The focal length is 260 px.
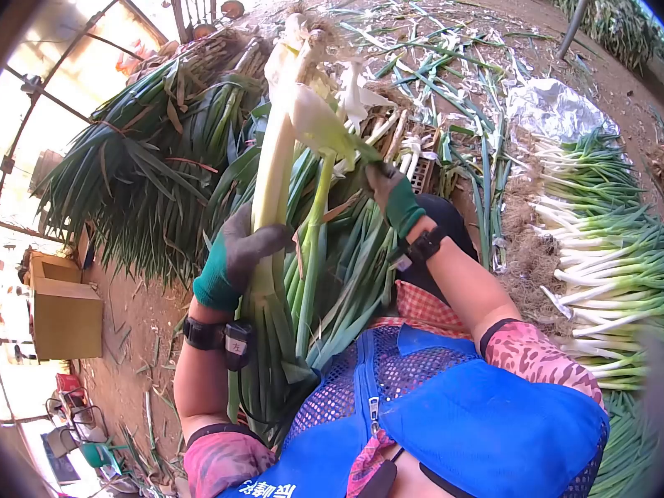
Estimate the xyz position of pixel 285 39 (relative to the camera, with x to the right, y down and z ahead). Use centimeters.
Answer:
(-6.8, -28.4, 25.6)

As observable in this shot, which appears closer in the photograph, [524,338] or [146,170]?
[524,338]

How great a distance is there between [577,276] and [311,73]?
81.0 cm

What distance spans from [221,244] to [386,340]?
25.8cm

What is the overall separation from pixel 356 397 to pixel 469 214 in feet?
2.719

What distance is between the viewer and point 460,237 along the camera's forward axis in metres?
0.511

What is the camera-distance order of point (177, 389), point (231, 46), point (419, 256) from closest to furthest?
point (177, 389), point (419, 256), point (231, 46)

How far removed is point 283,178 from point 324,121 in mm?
82

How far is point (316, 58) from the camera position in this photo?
0.811ft

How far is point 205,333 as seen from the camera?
0.267m

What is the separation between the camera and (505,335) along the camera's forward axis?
0.238m

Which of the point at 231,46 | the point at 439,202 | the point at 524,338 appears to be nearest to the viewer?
the point at 524,338

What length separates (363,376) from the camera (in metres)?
0.254

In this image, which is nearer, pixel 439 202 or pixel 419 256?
pixel 419 256

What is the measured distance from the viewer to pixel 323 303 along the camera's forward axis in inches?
19.66

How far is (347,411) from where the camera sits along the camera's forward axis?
223mm

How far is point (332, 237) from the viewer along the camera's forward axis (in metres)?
0.605

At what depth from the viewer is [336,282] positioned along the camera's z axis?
1.755 feet

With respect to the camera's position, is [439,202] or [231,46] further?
[231,46]

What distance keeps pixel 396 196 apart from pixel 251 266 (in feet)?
0.821

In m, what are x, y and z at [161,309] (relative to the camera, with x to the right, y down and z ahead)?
(-0.962, 0.330, 1.166)

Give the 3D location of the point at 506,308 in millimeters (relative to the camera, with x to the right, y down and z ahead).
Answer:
(250, 85, 297)

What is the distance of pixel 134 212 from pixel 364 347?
2.562 feet
